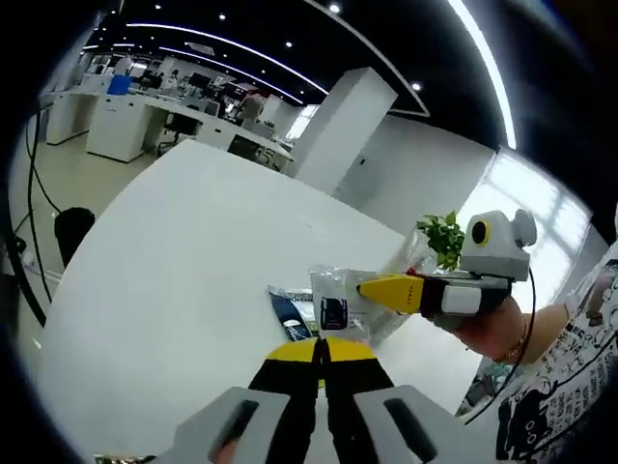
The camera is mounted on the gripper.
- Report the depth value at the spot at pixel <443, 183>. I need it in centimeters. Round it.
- 220 cm
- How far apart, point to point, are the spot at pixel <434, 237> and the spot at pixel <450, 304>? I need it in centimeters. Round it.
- 107 cm
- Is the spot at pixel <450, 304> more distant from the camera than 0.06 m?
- Yep
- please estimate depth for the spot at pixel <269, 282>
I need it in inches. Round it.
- 12 in
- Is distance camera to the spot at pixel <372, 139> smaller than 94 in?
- Nope
